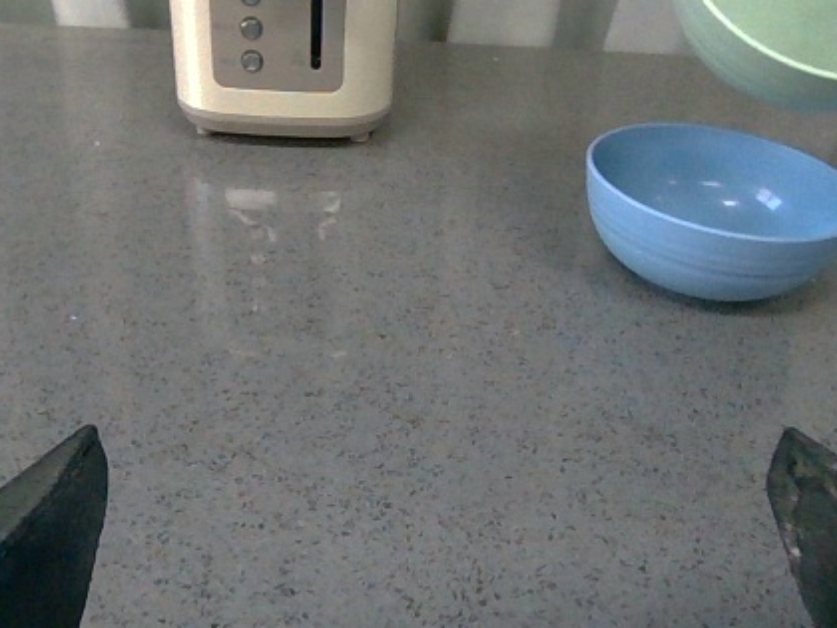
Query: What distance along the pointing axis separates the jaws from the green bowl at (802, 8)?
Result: Approx. 34.1 cm.
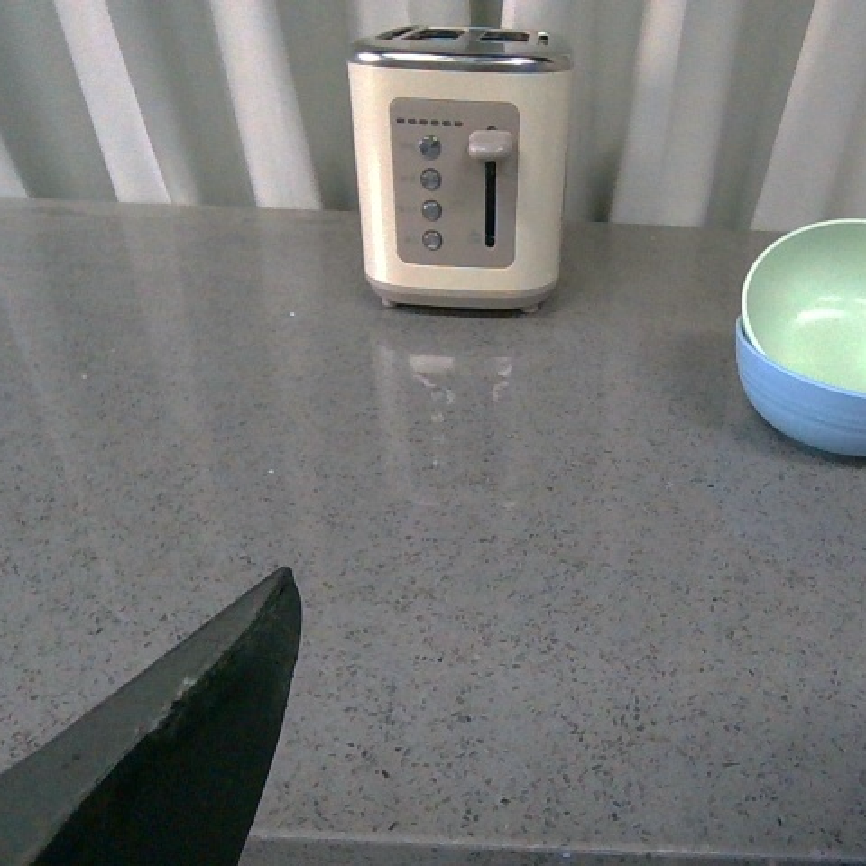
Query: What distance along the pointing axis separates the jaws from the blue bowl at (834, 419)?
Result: Approx. 24.4 cm.
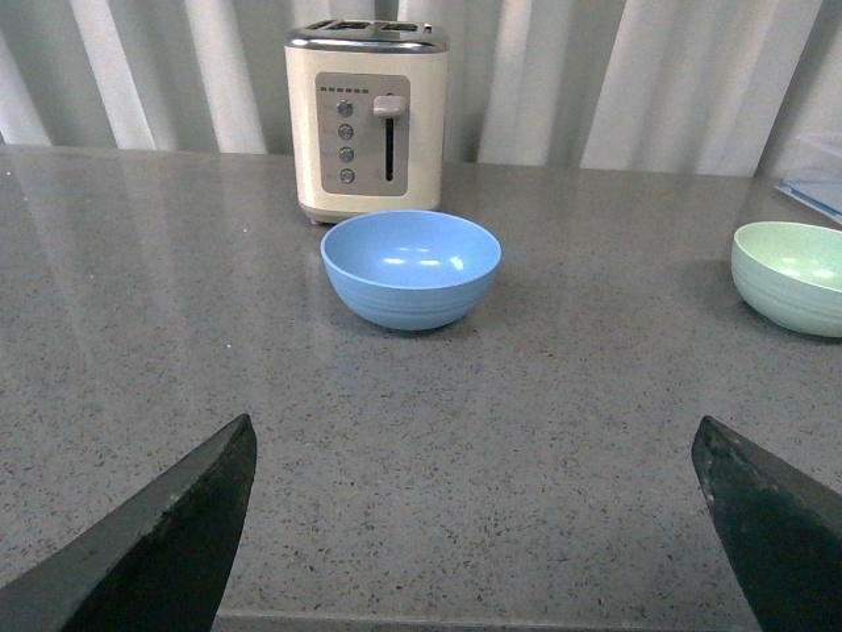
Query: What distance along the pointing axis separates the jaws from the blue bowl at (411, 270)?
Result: Approx. 33.4 cm.
